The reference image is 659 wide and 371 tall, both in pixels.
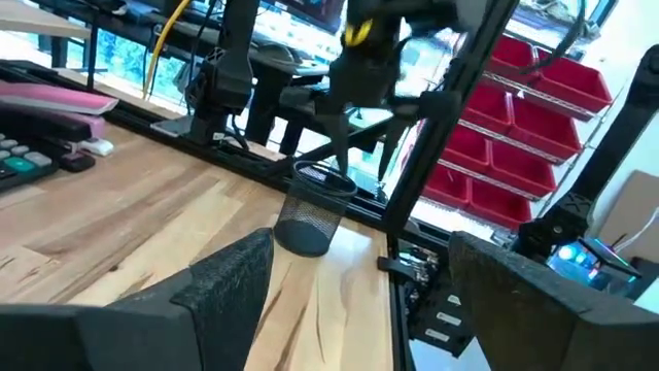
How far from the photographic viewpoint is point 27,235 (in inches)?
12.01

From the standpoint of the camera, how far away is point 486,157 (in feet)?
7.603

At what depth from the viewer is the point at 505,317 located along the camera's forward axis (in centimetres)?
7.4

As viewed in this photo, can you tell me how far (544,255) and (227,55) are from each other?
60.0 cm

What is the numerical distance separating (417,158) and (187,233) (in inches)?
13.73

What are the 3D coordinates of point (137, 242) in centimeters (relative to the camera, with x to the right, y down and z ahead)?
(-20.5, 5.7, 34.7)

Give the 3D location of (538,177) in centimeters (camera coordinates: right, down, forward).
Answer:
(143.7, -7.5, 231.4)

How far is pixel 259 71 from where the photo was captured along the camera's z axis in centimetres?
89.6

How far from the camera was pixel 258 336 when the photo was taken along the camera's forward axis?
299mm

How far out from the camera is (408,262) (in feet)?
1.856

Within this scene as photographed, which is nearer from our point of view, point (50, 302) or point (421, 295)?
point (50, 302)

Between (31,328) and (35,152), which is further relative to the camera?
(35,152)

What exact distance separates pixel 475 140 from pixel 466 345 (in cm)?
203.7

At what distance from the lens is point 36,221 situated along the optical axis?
324 mm

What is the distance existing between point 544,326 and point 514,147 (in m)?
2.610

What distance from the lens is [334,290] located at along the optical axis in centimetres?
39.5

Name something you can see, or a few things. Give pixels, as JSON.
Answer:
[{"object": "black wire-mesh cup", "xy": [308, 210]}]

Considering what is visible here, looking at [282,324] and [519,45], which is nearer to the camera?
[282,324]
